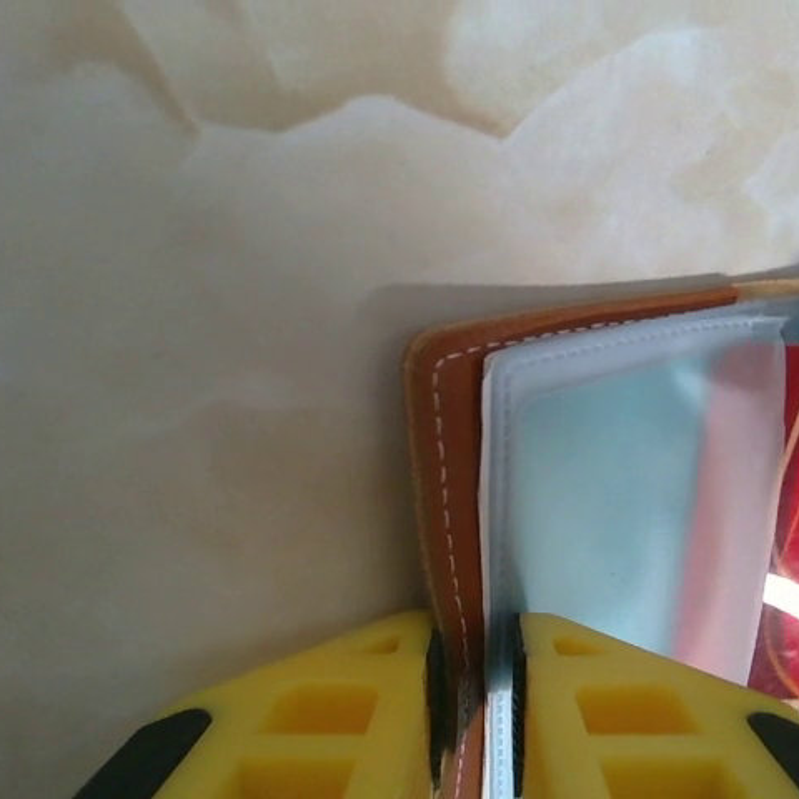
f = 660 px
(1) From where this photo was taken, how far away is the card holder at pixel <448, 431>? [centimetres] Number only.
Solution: 8
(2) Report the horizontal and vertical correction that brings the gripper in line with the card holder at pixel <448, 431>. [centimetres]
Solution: 0 to the left and 3 up
